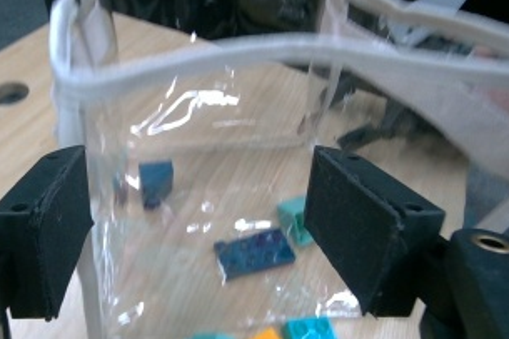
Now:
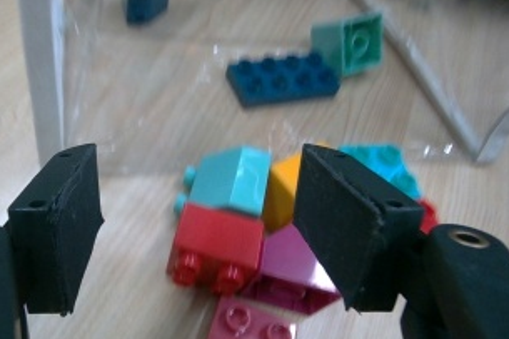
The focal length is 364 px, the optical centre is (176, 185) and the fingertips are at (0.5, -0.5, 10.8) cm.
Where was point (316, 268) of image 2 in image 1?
out of view
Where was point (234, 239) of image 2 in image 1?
out of view
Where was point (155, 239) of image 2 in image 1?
out of view
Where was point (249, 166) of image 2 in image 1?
out of view
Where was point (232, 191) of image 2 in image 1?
out of view
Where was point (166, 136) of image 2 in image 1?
[171, 307]
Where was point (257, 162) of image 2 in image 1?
out of view
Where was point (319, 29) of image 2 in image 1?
[281, 207]
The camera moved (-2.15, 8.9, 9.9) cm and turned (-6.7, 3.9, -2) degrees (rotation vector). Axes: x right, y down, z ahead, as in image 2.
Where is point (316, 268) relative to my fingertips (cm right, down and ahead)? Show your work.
In image 1: out of view, so can't triangulate
Depth ≈ 13.0 cm
Right of the camera = (x - centre x) * depth / focal length = (316 - 176) * 13.0 / 364 = 5.0 cm
Down from the camera = (y - centre y) * depth / focal length = (268 - 185) * 13.0 / 364 = 3.0 cm
From the fingertips = (right, down, depth) - fingertips = (5.0, 3.0, 13.0) - (0.5, -0.5, 10.8) = (4.5, 3.5, 2.2) cm
Between the fingers? no
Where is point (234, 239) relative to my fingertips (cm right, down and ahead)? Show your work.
In image 1: out of view, so can't triangulate
Depth ≈ 13.2 cm
Right of the camera = (x - centre x) * depth / focal length = (234 - 176) * 13.2 / 364 = 2.1 cm
Down from the camera = (y - centre y) * depth / focal length = (239 - 185) * 13.2 / 364 = 2.0 cm
From the fingertips = (right, down, depth) - fingertips = (2.1, 2.0, 13.2) - (0.5, -0.5, 10.8) = (1.6, 2.5, 2.4) cm
Between the fingers? no
